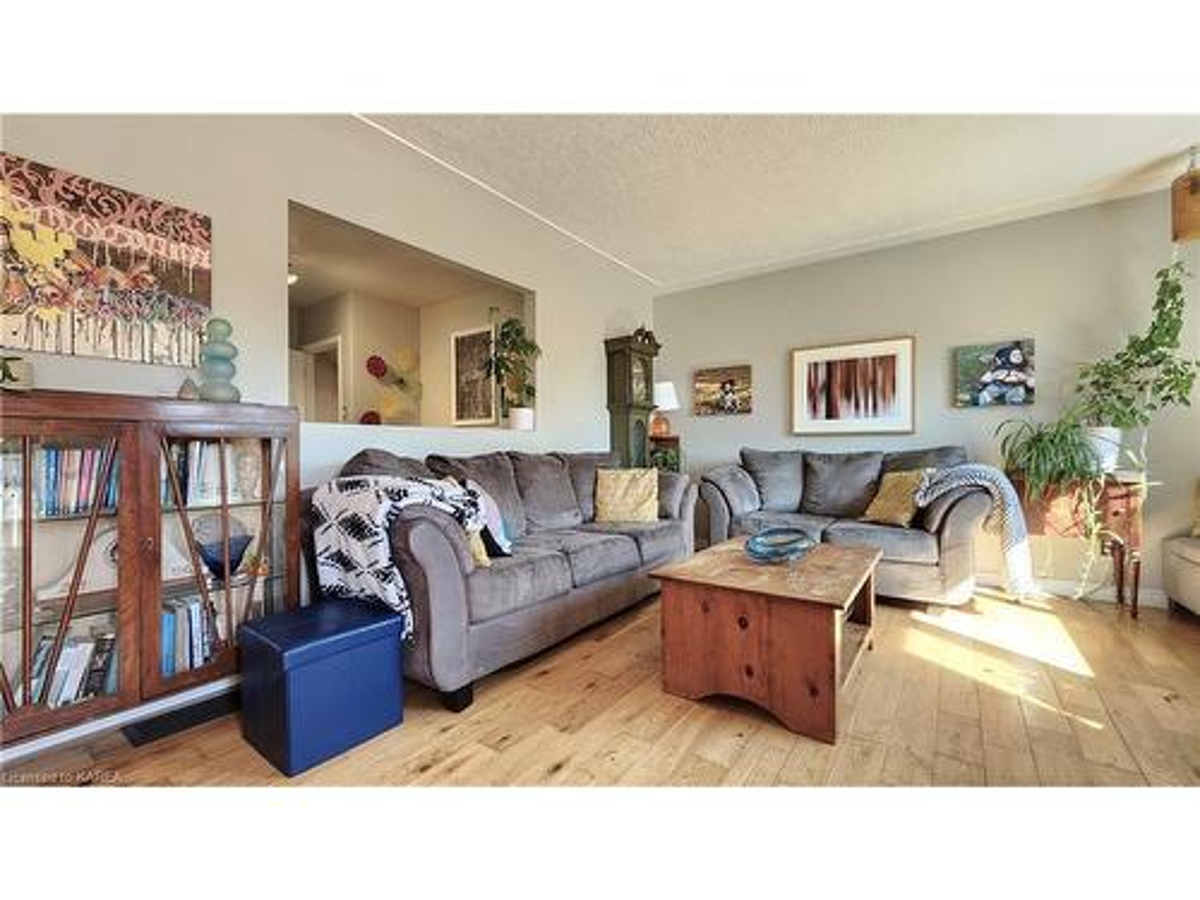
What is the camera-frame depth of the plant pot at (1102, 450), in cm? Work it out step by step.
Edge pixels: (1104, 426), (1104, 473)
Physical size across the view ≈ 26.4 cm
Size in pixels = 473 - 426 = 47 px
Focal length ≈ 460 px
Depth = focal length · physical size / size in pixels = 460 · 26.4 / 47 = 258.4 cm
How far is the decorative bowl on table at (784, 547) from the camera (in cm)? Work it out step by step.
Edge pixels: (744, 545), (814, 545)
Physical size across the view ≈ 27.9 cm
Size in pixels = 814 - 744 = 70 px
Depth = focal length · physical size / size in pixels = 460 · 27.9 / 70 = 183.3 cm
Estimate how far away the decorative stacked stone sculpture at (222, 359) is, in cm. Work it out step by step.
Edge pixels: (216, 317), (220, 402)
Physical size across the view ≈ 30.0 cm
Size in pixels = √((220 - 216)² + (402 - 317)²) = 85 px
Depth = focal length · physical size / size in pixels = 460 · 30.0 / 85 = 162.4 cm
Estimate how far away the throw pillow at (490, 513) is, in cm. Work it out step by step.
Edge pixels: (474, 480), (502, 556)
Physical size across the view ≈ 34.8 cm
Size in pixels = √((502 - 474)² + (556 - 480)²) = 81 px
Depth = focal length · physical size / size in pixels = 460 · 34.8 / 81 = 197.6 cm
